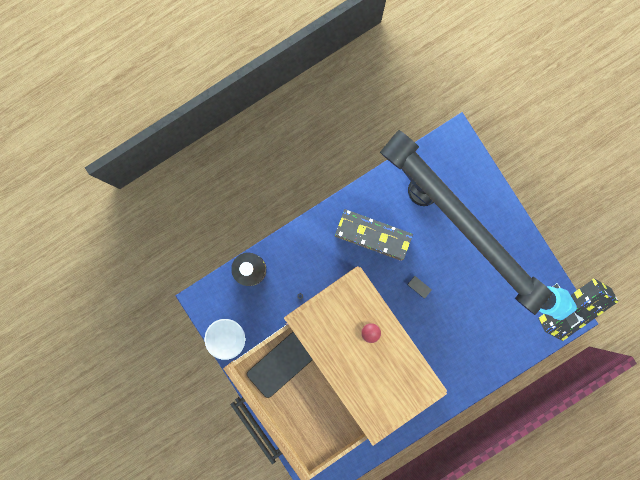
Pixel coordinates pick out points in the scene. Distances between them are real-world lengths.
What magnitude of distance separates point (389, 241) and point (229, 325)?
463 mm

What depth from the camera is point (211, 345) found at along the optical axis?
5405mm

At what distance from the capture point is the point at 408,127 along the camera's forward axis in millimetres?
6118

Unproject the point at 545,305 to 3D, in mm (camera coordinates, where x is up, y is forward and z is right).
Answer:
(-142, 5011, 490)

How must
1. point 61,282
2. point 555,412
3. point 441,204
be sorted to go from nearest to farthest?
point 441,204
point 555,412
point 61,282

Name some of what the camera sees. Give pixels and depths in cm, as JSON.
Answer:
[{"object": "block", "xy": [419, 287], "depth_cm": 538.2}, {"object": "ball", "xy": [371, 333], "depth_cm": 495.1}]

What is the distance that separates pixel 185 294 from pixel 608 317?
1282mm

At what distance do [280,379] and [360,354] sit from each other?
22.5 cm

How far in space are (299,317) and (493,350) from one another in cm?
62.6

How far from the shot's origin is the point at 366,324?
195.87 inches

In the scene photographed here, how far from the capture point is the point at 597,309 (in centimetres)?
519.0

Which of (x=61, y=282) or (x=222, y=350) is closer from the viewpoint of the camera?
(x=222, y=350)

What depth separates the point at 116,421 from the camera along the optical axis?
6.104m

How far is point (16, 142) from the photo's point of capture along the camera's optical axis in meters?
6.118

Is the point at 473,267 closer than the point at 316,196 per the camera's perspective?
Yes

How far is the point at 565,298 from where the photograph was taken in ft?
16.622

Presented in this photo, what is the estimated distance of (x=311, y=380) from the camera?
201.87 inches

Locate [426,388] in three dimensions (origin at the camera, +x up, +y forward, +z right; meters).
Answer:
(-0.321, 4.992, 0.230)
